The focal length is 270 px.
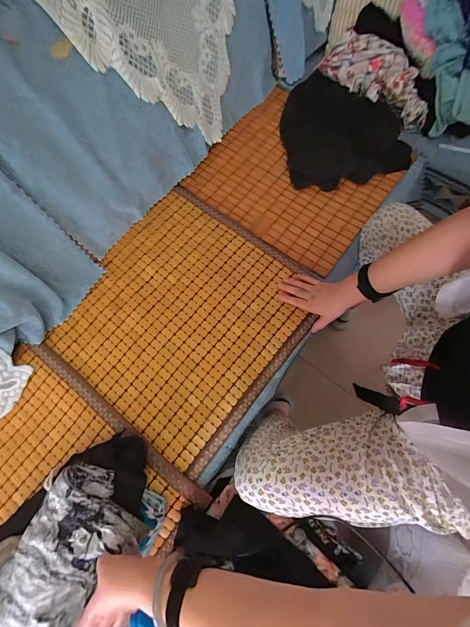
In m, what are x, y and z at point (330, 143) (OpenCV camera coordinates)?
(0.316, -0.564, 0.904)

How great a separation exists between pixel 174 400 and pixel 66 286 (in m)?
0.376

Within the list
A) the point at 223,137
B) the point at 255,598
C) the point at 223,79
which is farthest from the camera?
the point at 223,137

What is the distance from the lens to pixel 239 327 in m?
0.636

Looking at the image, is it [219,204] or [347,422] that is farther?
[219,204]

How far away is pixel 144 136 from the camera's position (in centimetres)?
63.2

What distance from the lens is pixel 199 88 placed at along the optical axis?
2.256 ft

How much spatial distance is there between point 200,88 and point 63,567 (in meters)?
1.000

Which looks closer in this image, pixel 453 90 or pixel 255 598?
pixel 255 598

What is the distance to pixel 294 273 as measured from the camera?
67.9 cm

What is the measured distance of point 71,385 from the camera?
1.971 ft

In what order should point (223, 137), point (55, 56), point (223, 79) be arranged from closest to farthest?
point (55, 56), point (223, 79), point (223, 137)

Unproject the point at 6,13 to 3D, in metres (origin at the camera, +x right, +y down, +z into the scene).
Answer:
(-0.347, -0.456, 0.414)

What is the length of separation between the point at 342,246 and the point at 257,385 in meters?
0.420

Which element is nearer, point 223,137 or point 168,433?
point 168,433

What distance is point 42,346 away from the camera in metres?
0.634

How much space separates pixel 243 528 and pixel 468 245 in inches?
23.50

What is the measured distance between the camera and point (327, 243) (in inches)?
28.14

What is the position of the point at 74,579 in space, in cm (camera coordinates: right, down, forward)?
(-23.6, 39.0, 39.8)

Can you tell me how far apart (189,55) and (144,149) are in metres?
0.239

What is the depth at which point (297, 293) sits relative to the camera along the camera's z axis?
0.650m

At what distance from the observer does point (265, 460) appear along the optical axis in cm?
48.7

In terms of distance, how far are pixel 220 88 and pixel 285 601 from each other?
102.4 cm
